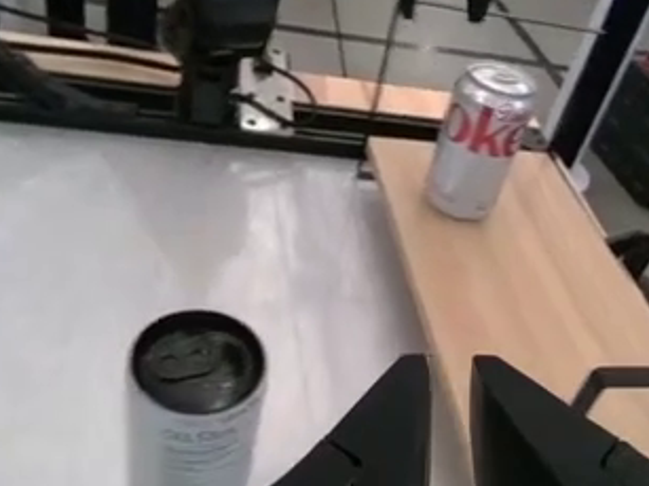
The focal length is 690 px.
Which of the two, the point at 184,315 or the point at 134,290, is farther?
the point at 134,290

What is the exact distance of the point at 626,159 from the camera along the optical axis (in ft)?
8.743

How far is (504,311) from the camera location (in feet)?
1.678

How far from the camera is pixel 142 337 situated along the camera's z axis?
288 mm

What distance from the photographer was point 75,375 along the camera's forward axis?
0.459 metres

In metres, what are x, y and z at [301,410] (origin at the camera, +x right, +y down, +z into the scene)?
(-0.014, 0.113, 0.466)

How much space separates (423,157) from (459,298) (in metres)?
0.192

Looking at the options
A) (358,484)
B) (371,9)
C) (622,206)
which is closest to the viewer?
(358,484)

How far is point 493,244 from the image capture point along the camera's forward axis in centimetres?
57.3

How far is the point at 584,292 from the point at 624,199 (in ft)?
7.509

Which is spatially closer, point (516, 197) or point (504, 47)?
point (516, 197)

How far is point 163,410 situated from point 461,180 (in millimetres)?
371

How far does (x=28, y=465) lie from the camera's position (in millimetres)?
405

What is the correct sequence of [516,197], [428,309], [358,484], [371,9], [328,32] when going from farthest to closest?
[371,9]
[328,32]
[516,197]
[428,309]
[358,484]

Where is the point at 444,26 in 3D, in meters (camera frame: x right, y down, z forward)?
(0.649, -1.151, 3.669)

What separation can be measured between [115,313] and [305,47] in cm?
283.0

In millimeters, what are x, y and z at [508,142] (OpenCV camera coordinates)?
(149, -81, 547)

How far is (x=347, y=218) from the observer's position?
25.24 inches

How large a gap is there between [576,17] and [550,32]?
0.373m

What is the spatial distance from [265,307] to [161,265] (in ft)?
0.291

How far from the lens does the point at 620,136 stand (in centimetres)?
271.3

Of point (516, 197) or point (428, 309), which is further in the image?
point (516, 197)

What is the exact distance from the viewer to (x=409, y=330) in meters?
0.543
